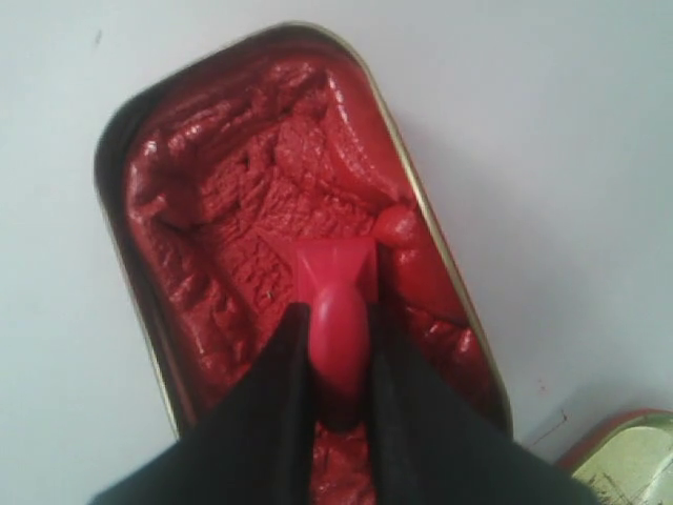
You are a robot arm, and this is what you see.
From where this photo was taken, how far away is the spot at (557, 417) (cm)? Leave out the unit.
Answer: 18.6
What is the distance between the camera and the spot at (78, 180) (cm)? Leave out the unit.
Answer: 17.6
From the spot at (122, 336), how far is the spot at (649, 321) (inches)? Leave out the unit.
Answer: 7.2
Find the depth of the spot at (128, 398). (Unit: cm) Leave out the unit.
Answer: 18.0
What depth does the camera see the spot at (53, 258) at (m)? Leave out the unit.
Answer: 0.177
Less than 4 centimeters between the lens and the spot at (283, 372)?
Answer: no
